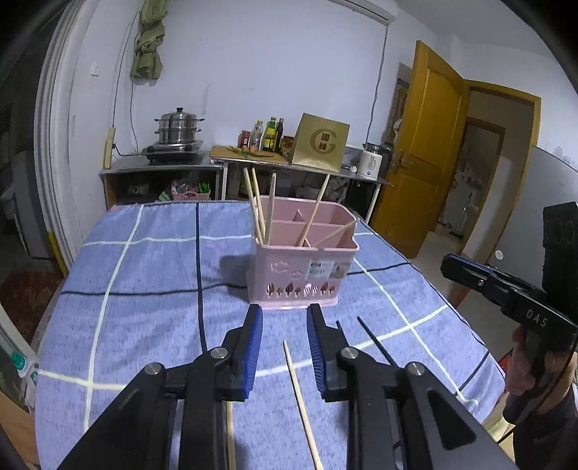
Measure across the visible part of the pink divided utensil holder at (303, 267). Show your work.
Physical size ≈ 14.2 cm
Edges: (252, 250), (352, 261)
Size in pixels = √((352 − 252)² + (261 − 250)²) = 101 px
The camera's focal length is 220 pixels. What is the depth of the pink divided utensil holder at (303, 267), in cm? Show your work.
Depth = focal length × physical size ÷ size in pixels = 220 × 14.2 ÷ 101 = 30.9 cm
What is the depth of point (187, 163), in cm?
102.7
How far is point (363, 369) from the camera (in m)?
0.067
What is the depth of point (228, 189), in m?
1.444
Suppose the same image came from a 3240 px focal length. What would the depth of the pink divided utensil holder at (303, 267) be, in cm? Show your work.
Depth = focal length × physical size ÷ size in pixels = 3240 × 14.2 ÷ 101 = 455.5 cm
